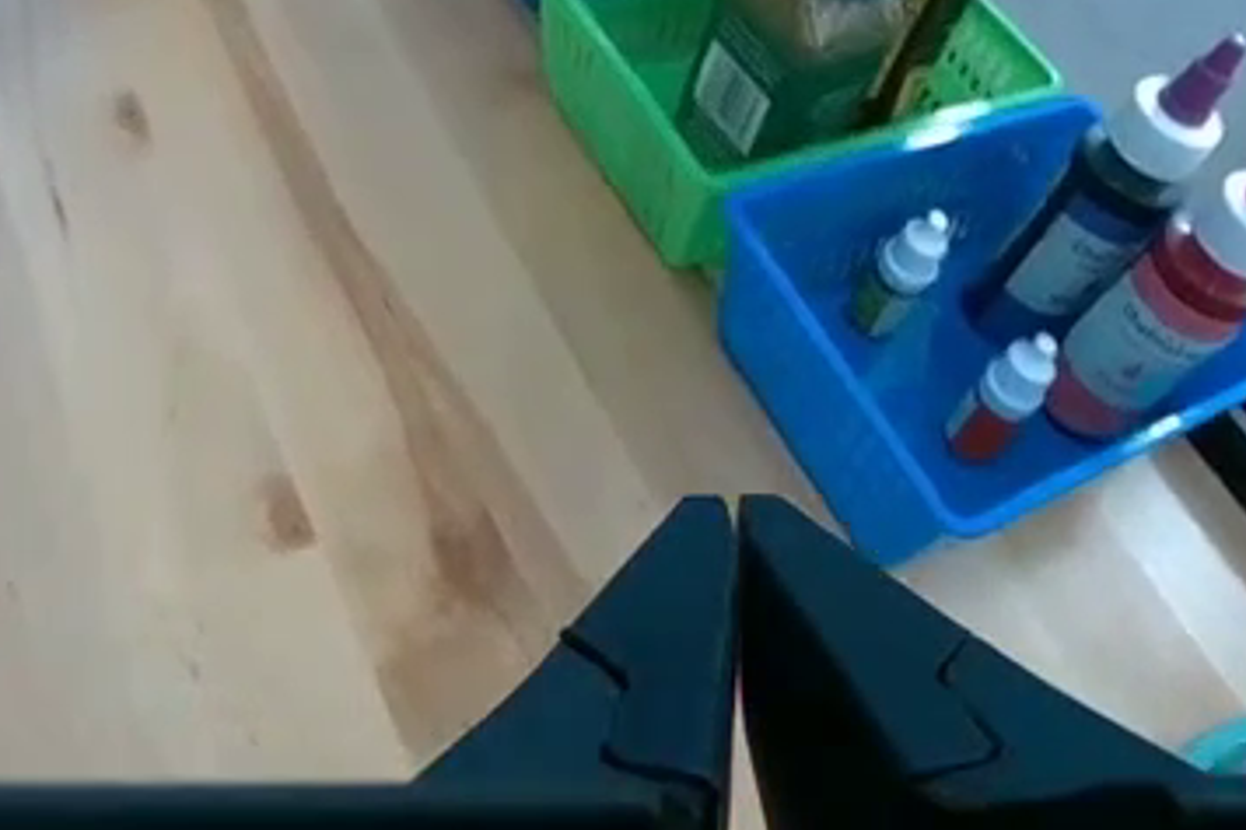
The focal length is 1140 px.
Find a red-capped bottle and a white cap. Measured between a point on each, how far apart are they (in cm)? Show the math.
Red-capped bottle: pixel (1188, 295), depth ≈ 31.2 cm
White cap: pixel (1023, 369), depth ≈ 32.1 cm
Offset across the image ≈ 4.7 cm
Depth offset = 32.1 - 31.2 = 0.9 cm
Total distance = √(offset across the image² + depth offset²) = √(4.7² + 0.9²) = 4.8 cm
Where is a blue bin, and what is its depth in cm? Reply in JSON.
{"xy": [859, 397], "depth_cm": 28.7}
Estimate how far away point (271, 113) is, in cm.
36.2
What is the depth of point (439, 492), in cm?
30.2
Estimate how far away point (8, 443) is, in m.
0.280
